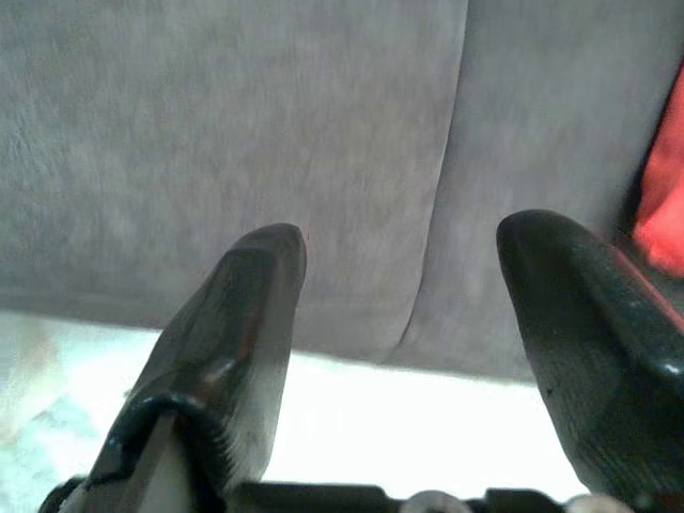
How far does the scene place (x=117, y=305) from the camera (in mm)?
277

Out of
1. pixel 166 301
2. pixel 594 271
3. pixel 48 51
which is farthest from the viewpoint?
pixel 166 301

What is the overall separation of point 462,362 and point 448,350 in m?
0.024

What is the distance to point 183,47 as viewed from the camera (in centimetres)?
23.0

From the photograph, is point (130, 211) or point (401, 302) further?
point (401, 302)

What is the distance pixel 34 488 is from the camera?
570 mm

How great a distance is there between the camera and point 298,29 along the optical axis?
0.807 ft

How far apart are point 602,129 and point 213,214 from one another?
0.260 meters

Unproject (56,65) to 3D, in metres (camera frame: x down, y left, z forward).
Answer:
(-0.092, 0.143, 0.218)

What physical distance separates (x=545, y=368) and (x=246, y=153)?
0.671 ft

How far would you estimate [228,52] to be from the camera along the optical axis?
23.6cm

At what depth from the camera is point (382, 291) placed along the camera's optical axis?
295mm

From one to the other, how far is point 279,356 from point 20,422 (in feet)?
2.267

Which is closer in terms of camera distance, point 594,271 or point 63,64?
point 594,271

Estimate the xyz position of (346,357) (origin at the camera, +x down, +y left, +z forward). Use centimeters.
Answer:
(8.8, -0.5, 34.8)

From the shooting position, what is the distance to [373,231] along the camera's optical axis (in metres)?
0.276

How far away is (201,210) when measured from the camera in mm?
245

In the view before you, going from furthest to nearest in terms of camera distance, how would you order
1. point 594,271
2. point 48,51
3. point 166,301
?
point 166,301 > point 48,51 > point 594,271

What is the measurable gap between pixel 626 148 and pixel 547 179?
5.8cm

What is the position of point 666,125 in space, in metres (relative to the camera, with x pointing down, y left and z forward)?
(-0.076, -0.202, 0.265)

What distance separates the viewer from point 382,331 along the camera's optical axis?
0.321 metres

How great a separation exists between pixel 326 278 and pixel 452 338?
0.117 meters
